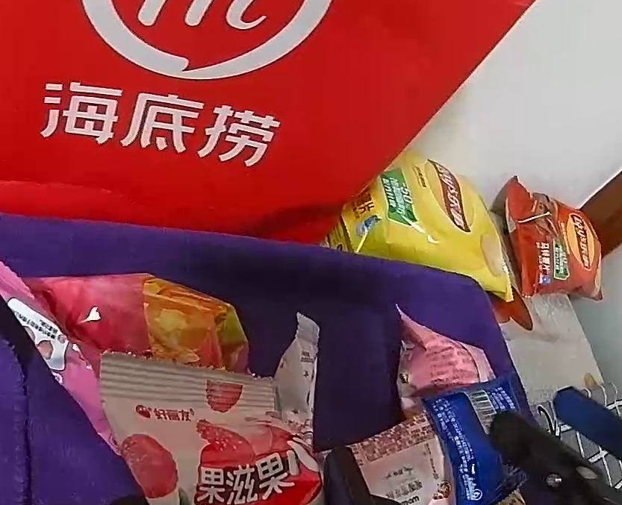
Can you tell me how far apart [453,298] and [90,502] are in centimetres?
24.7

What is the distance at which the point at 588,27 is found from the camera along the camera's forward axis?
306 mm

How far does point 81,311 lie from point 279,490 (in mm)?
87

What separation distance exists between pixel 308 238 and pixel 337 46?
11.8cm

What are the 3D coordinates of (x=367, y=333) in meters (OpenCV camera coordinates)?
(0.033, 0.046, 0.264)

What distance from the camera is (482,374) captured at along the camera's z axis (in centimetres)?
22.5

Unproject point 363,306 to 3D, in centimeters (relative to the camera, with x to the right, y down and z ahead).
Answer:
(3.1, 3.2, 27.0)

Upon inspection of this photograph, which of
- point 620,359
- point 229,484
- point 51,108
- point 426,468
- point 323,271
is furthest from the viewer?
point 620,359

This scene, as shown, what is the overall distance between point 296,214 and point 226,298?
5.5 cm

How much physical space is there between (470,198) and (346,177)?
193 millimetres

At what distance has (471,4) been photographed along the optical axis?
153 mm

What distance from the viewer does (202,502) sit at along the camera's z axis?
0.258 feet

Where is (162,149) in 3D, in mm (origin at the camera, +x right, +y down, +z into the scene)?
(-60, -44, 181)

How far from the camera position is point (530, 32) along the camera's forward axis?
0.307m

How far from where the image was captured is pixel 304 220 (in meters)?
0.240

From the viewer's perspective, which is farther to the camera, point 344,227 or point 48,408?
point 344,227

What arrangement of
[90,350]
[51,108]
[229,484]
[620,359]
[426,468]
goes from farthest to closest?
1. [620,359]
2. [426,468]
3. [51,108]
4. [90,350]
5. [229,484]

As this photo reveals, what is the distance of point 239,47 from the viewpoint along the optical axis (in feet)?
0.505

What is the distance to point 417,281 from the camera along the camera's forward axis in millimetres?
284

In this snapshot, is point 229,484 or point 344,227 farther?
point 344,227

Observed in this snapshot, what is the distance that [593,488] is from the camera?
0.119 meters

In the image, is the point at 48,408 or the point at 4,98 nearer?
the point at 4,98
